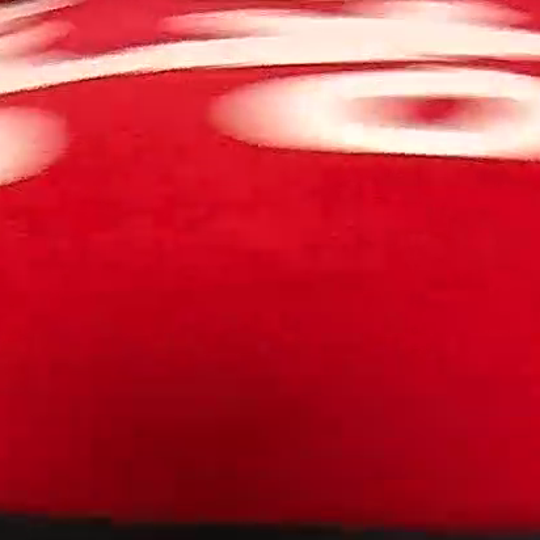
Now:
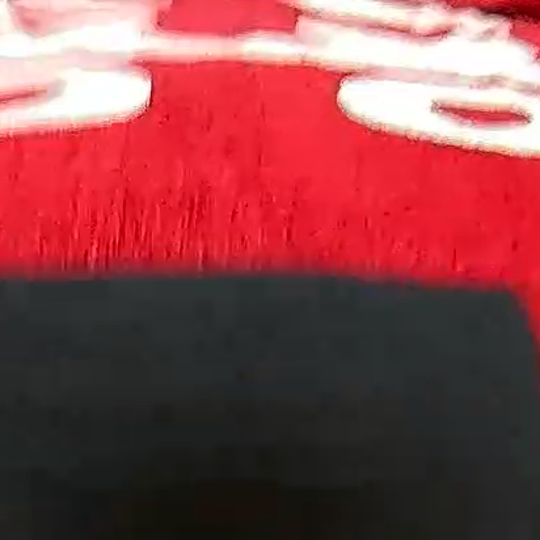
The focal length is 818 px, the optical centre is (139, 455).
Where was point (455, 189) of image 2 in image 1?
[409, 215]
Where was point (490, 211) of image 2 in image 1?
[457, 240]
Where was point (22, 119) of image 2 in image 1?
out of view
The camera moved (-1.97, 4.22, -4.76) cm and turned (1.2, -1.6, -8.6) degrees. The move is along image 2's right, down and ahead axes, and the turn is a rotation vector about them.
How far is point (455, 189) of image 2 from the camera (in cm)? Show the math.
Match in image 1: (409, 215)
Lens distortion: too large to triangulate
Depth ~ 25.6 cm
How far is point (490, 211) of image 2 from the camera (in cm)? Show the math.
Match in image 1: (457, 240)
Lens distortion: too large to triangulate
Depth ~ 24.6 cm
